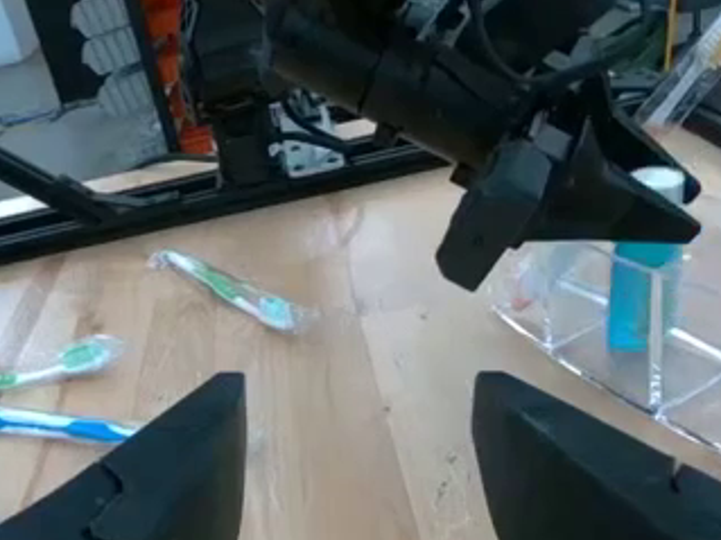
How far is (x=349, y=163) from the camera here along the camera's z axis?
642 mm

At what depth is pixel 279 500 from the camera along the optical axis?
0.335m

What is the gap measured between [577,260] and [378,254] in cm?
16.2

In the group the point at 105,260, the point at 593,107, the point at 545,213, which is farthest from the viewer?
the point at 105,260

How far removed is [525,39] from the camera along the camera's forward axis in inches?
12.37

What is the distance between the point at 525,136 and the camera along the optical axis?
31.4 cm

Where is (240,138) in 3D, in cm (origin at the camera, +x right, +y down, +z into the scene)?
(-10.4, -11.3, 62.2)

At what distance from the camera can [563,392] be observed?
1.223 feet

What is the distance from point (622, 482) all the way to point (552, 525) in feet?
0.045

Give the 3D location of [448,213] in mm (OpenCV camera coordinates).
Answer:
(66, -43, 571)

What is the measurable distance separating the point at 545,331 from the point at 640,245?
0.284 ft

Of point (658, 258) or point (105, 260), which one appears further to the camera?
point (105, 260)

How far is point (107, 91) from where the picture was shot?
257.7cm

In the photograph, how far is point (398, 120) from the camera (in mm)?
337

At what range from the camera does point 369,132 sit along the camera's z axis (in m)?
0.720

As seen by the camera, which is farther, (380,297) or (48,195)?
(48,195)

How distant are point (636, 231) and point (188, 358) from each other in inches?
10.50
